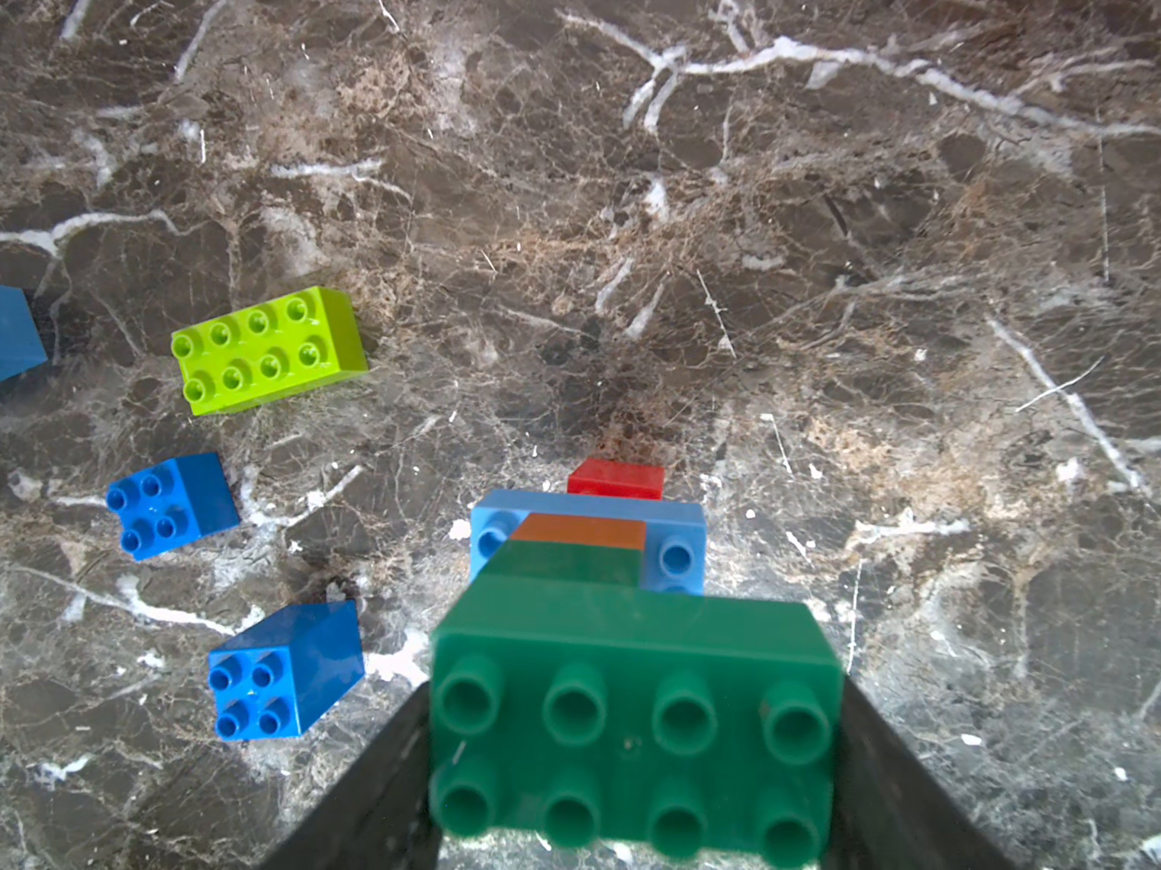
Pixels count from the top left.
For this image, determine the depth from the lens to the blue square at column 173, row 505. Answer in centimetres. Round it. 20 centimetres, roughly.
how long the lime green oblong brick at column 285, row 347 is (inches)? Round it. It measures roughly 3 inches.
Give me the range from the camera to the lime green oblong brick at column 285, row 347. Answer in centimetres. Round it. About 20 centimetres.
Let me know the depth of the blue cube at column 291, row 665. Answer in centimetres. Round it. It's 18 centimetres away.
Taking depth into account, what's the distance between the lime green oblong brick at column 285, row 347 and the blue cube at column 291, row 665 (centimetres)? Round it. 11 centimetres or so.
